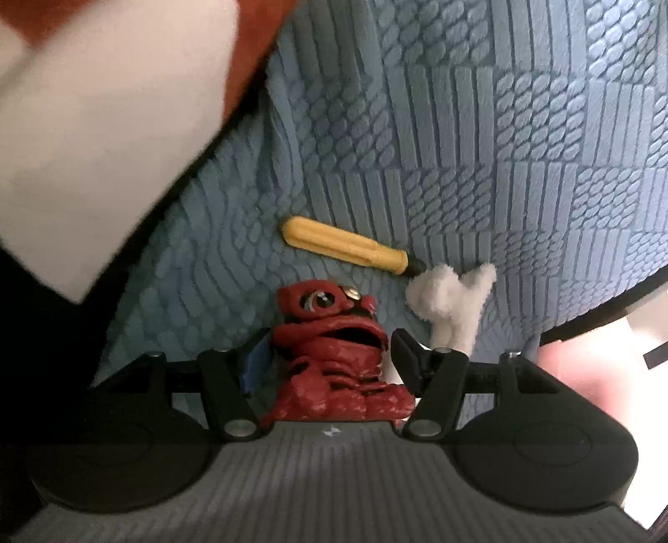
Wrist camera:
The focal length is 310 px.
greater camera distance (the red clay figurine at (334, 355), the blue textured cushion at (500, 146)) ... blue textured cushion
shallower of the fluffy white hair clip at (449, 300) and the spot at pixel (447, 414) ... spot at pixel (447, 414)
the yellow tool handle at (346, 246) depth from viewpoint (mm) ... 201
the spot at pixel (337, 316) observed depth (mm) ... 133
nearer the camera, the spot at pixel (187, 464) or the spot at pixel (487, 313) ... spot at pixel (187, 464)
est. distance the blue textured cushion at (500, 146) to the yellow tool handle at (346, 246) (mm) ... 119
the spot at pixel (338, 59) camera range (mm) ... 136
